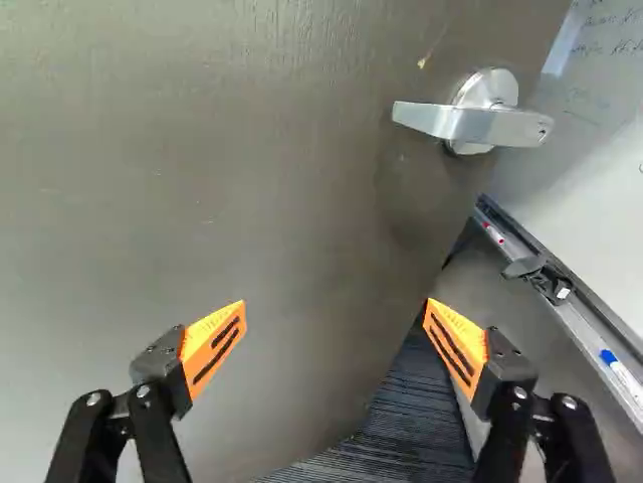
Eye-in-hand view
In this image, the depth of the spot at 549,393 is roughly 69 cm.
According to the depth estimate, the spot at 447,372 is 110 cm from the camera.
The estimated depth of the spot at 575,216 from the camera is 58 cm.
